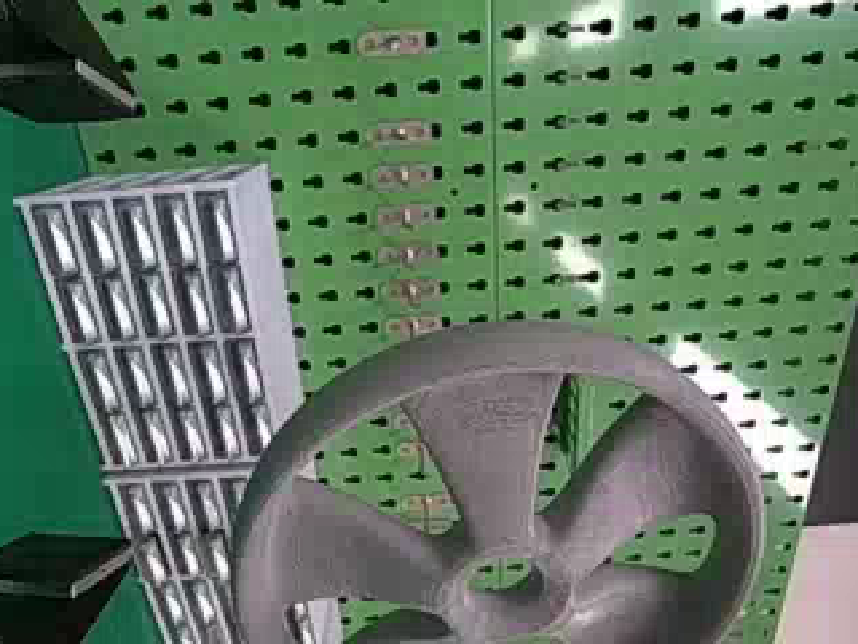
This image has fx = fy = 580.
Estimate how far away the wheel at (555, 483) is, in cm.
30.1
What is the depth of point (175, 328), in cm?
62.1
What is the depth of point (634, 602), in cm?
35.6
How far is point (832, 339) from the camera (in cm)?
79.9
